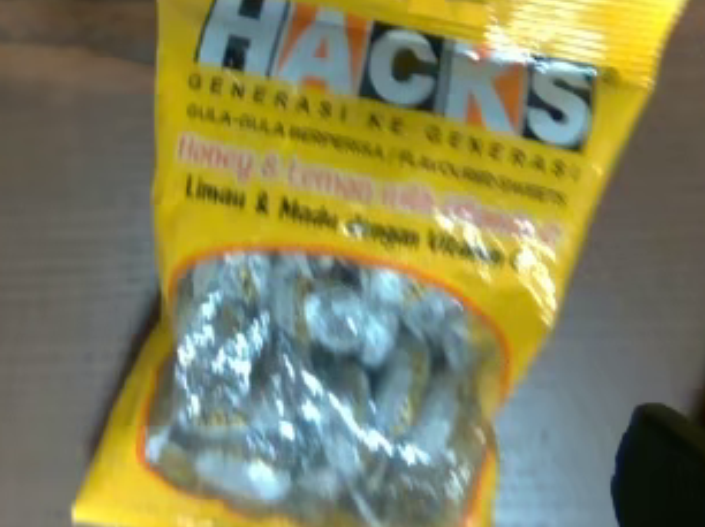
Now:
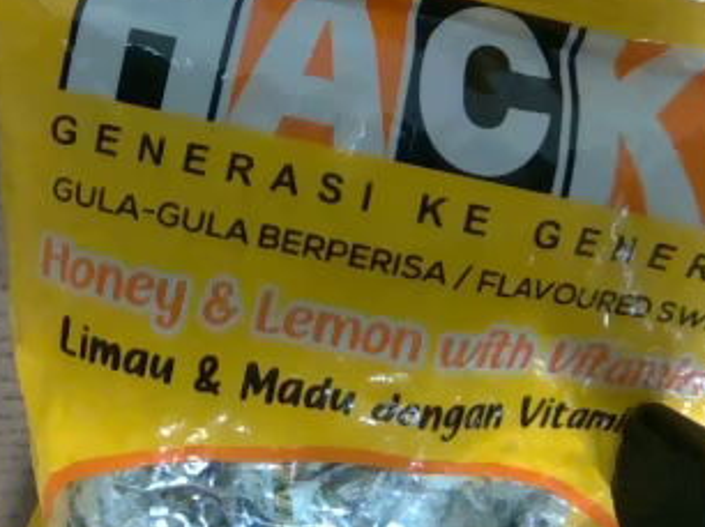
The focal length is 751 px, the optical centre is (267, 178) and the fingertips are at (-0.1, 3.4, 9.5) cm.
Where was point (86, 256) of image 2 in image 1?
[202, 143]
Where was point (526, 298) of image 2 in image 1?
[424, 167]
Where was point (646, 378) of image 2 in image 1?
[496, 223]
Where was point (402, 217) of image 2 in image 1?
[360, 124]
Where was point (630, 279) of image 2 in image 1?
[479, 161]
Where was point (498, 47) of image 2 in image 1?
[410, 47]
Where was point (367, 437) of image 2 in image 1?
[344, 242]
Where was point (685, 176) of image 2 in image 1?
[504, 109]
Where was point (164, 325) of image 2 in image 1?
[241, 177]
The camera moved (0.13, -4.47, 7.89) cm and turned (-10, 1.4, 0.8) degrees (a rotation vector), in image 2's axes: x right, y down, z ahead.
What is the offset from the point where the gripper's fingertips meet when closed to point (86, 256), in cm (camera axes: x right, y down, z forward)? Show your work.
In image 1: (202, 143)
Lens distortion: small
Corrected for the turn = (202, 143) rotated by (10, -1.4, -0.8) degrees = (180, 10)
Parallax in y = 10 - 256 = -246 px
Pixels from centre = 10 - 178 = -168 px
Depth = (focal length * move down - pixels from centre * move ahead) / parallax = (751 * (-4.47) - (-168) * 7.89) / (-246) = (-3356.97 - (-1325.52)) / (-246) = -2031.45 / (-246) = 8.3 cm
Right of the camera = (x - centre x) * depth / focal length = (86 - 267) * 8.3 / 751 = -2.0 cm
Down from the camera = (y - centre y) * depth / focal length = (256 - 178) * 8.3 / 751 = 0.9 cm
From the fingertips = (right, down, depth) - fingertips = (-2.0, 0.9, 8.3) - (-0.1, 3.4, 9.5) = (-1.9, -2.5, -1.2) cm
Between the fingers? no
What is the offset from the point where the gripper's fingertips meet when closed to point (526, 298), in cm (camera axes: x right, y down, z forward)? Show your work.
In image 1: (424, 167)
Lens distortion: small
Corrected for the turn = (424, 167) rotated by (10, -1.4, -0.8) degrees = (406, 32)
Parallax in y = 32 - 298 = -266 px
Pixels from centre = 32 - 178 = -146 px
Depth = (focal length * move down - pixels from centre * move ahead) / parallax = (751 * (-4.47) - (-146) * 7.89) / (-266) = (-3356.97 - (-1151.94)) / (-266) = -2205.03 / (-266) = 8.3 cm
Right of the camera = (x - centre x) * depth / focal length = (526 - 267) * 8.3 / 751 = 2.9 cm
Down from the camera = (y - centre y) * depth / focal length = (298 - 178) * 8.3 / 751 = 1.3 cm
From the fingertips = (right, down, depth) - fingertips = (2.9, 1.3, 8.3) - (-0.1, 3.4, 9.5) = (3.0, -2.1, -1.2) cm
Between the fingers? no
